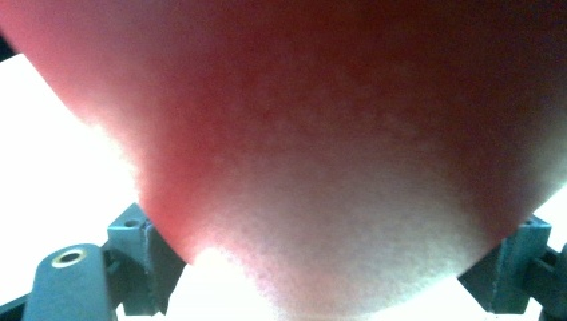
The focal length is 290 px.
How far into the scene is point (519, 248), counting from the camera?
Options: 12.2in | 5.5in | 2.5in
2.5in
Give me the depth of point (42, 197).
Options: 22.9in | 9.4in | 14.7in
9.4in
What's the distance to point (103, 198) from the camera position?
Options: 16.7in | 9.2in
9.2in
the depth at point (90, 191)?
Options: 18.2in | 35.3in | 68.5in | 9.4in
9.4in
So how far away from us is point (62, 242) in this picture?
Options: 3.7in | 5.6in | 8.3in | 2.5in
8.3in
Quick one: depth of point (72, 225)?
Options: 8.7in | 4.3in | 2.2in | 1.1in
8.7in
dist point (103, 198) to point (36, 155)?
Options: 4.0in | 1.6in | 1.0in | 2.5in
4.0in
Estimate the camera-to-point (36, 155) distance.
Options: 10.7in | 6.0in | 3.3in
10.7in
